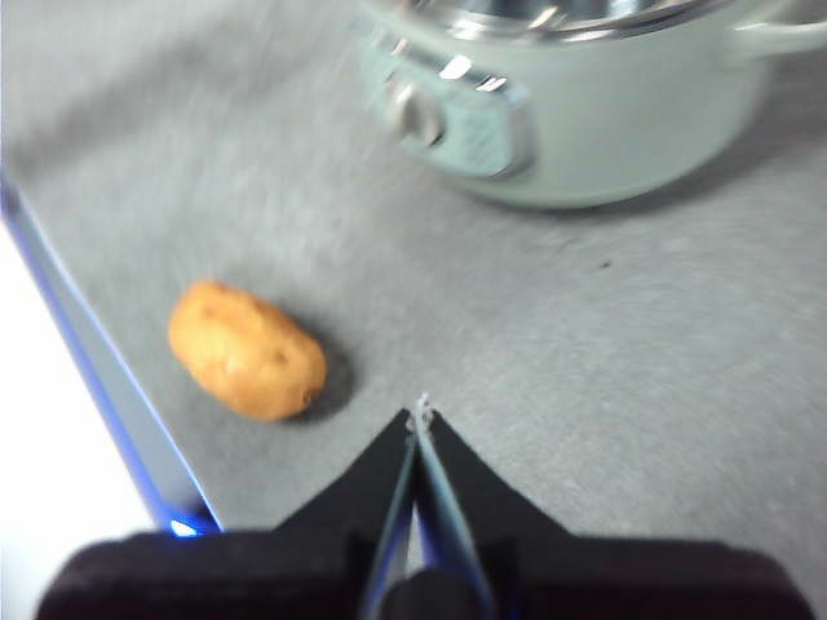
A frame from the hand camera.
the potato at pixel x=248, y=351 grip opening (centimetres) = 5.8
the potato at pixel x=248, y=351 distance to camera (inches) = 11.7
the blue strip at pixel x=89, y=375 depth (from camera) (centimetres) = 36.7
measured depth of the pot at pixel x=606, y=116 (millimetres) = 277
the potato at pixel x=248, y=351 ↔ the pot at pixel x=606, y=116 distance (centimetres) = 21.0
